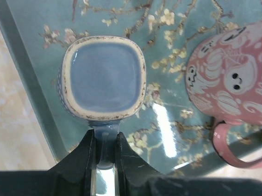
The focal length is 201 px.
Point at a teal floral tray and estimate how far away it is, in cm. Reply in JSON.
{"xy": [44, 28], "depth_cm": 17.8}
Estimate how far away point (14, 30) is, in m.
0.173
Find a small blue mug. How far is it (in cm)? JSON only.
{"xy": [104, 76], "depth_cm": 10.0}
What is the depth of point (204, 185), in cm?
3.3
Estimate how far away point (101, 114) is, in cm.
10.3
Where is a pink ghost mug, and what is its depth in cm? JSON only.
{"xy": [243, 78], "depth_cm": 13.9}
